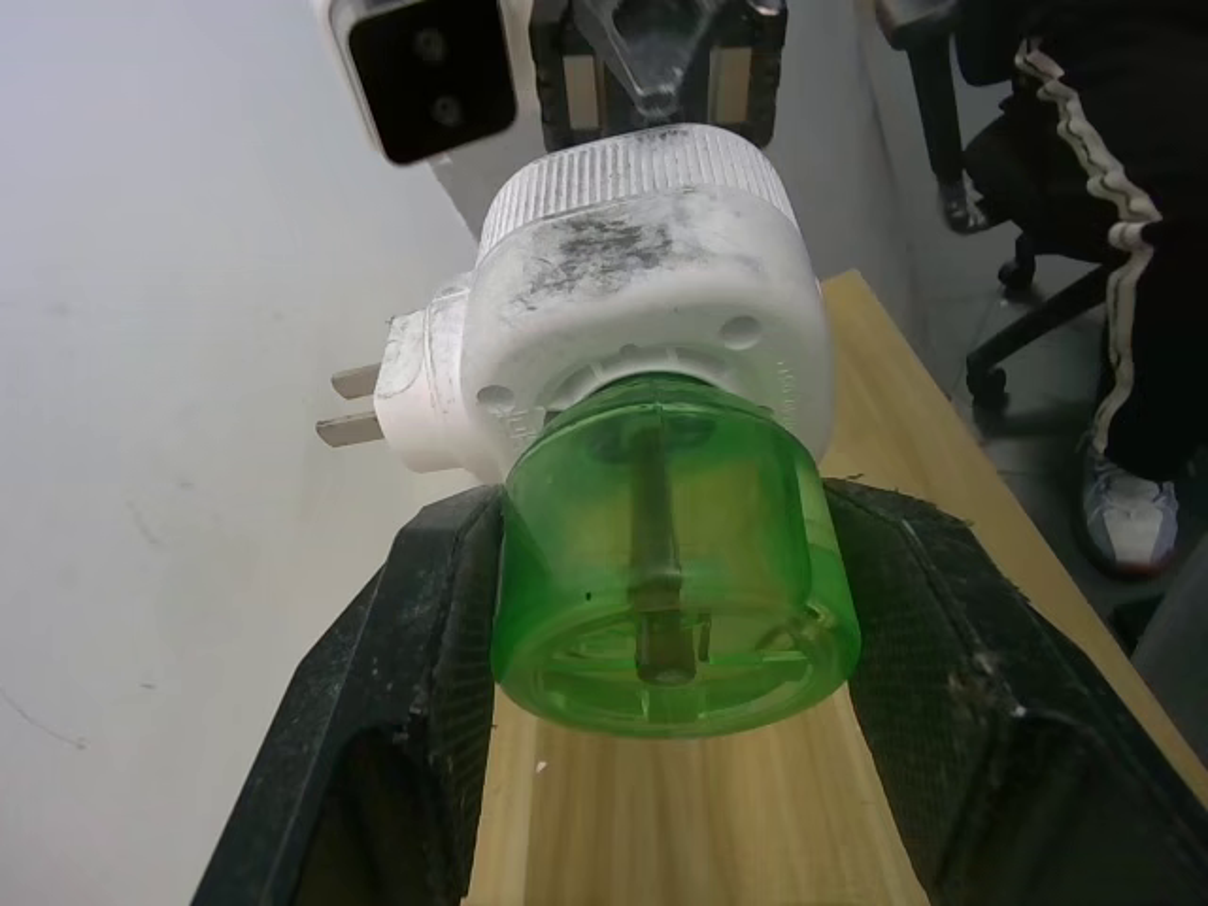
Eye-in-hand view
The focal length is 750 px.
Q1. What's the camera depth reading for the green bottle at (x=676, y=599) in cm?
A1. 7.1

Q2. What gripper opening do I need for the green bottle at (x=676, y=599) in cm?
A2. 3.7

